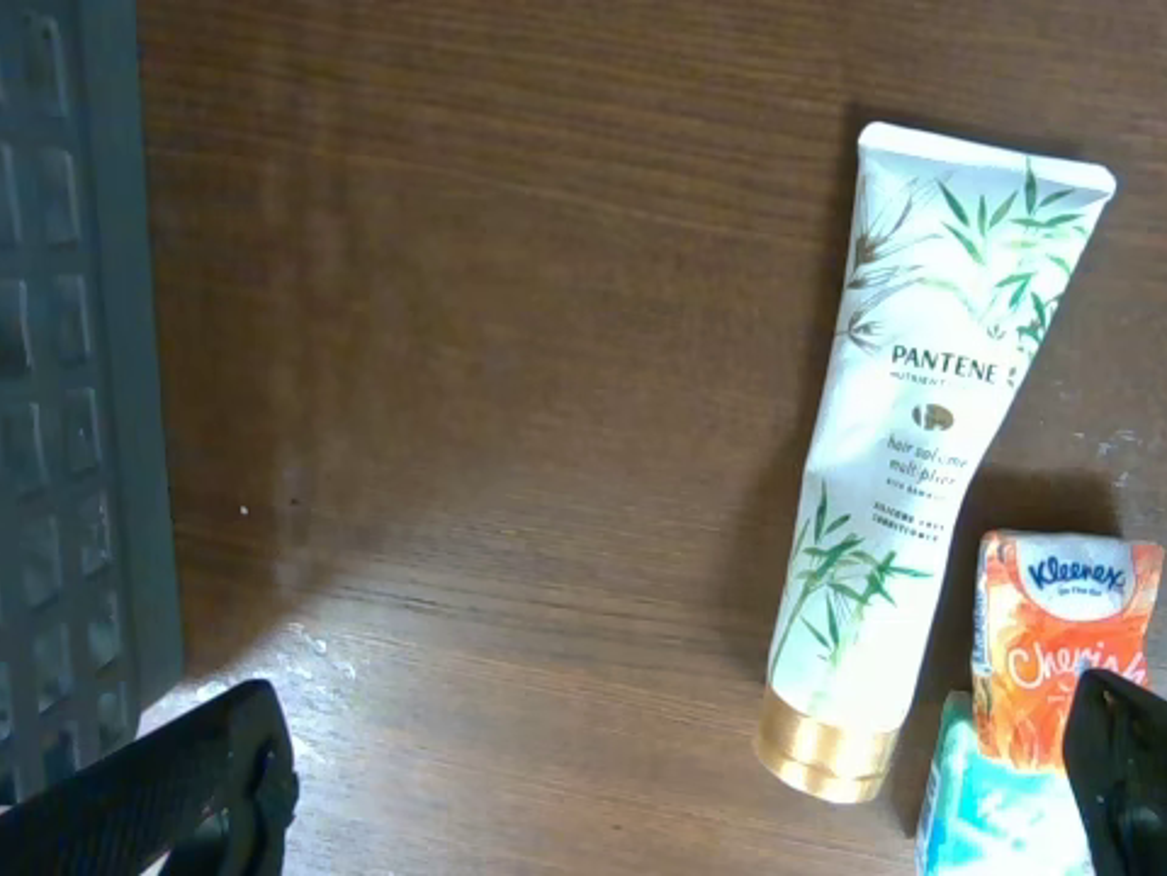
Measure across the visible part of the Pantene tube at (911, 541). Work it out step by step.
Physical size ≈ 21.2 cm
Opposite edges: (861, 799), (989, 147)
Size in the image = √((989 - 861)² + (799 - 147)²) = 664 px
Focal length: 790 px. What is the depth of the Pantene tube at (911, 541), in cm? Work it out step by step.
Depth = focal length × physical size / size in the image = 790 × 21.2 / 664 = 25.2 cm
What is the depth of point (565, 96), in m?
0.26
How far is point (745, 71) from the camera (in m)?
0.25
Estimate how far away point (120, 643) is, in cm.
29.0
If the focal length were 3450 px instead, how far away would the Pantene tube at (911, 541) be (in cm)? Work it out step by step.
Depth = focal length × physical size / size in the image = 3450 × 21.2 / 664 = 110.2 cm
